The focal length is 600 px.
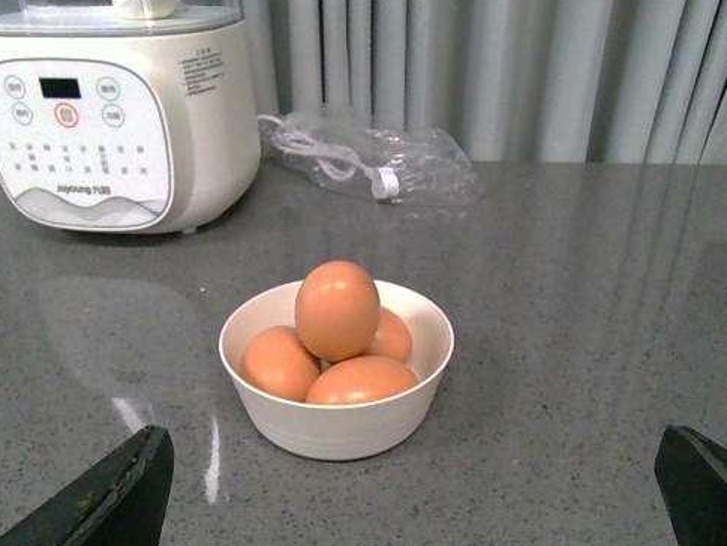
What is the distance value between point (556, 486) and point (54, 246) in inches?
17.59

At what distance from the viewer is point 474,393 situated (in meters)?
0.336

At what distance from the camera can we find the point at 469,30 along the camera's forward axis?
2.268ft

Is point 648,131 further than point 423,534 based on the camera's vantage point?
Yes

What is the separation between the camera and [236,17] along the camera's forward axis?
522 millimetres

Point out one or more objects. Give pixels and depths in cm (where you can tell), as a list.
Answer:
- cord (387, 183)
- top egg (335, 311): 28.1 cm
- round white bowl (338, 422): 26.2 cm

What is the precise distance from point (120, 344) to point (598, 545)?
296 millimetres

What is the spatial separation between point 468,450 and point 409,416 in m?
0.040

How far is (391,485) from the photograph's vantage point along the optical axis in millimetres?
274

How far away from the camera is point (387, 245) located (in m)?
0.518

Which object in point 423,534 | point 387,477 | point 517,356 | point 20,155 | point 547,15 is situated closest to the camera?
point 423,534

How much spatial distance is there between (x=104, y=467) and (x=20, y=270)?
0.454 meters

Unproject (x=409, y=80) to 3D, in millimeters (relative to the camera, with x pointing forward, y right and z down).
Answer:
(704, 53, -222)

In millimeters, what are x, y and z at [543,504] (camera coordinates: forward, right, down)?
(264, 81, 105)

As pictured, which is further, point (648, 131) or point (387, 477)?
point (648, 131)

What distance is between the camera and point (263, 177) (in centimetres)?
68.6

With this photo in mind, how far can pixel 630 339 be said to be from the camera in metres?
0.386

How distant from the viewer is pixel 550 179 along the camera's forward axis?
682 millimetres
